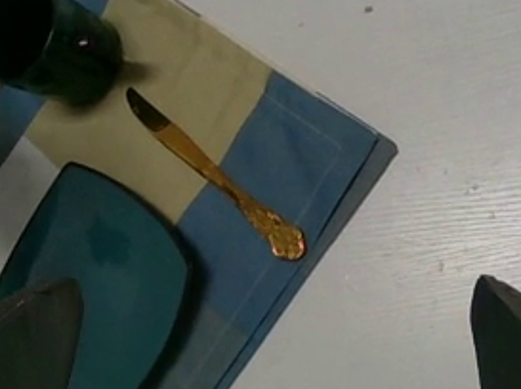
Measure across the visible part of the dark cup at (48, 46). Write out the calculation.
Actual size ≈ 7.9 cm
Edge pixels: (24, 88), (74, 2)
Size in pixels = √((74 - 24)² + (88 - 2)²) = 99 px
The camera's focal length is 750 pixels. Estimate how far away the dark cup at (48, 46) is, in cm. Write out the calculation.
Depth = focal length · actual size / size in pixels = 750 · 7.9 / 99 = 59.8 cm
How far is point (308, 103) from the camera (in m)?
0.55
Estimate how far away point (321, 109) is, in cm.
54.4
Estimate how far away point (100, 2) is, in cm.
66.3
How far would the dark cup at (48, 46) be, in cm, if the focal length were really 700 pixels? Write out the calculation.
Depth = focal length · actual size / size in pixels = 700 · 7.9 / 99 = 55.9 cm
